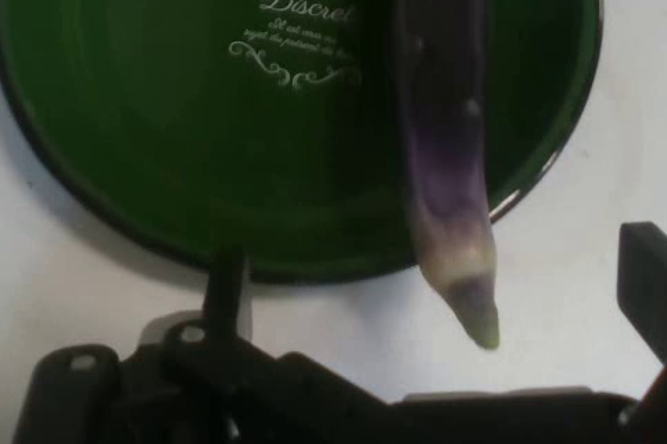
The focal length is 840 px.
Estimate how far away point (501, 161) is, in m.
0.296
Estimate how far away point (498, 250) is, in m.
0.312
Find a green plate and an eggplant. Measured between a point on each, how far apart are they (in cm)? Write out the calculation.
Green plate: at (190, 47), depth ≈ 32.8 cm
Eggplant: at (440, 14), depth ≈ 28.6 cm
Offset across the image ≈ 9.0 cm
Depth offset = 32.8 - 28.6 = 4.2 cm
Total distance = √(offset across the image² + depth offset²) = √(9.0² + 4.2²) = 9.9 cm
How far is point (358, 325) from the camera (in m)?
0.300
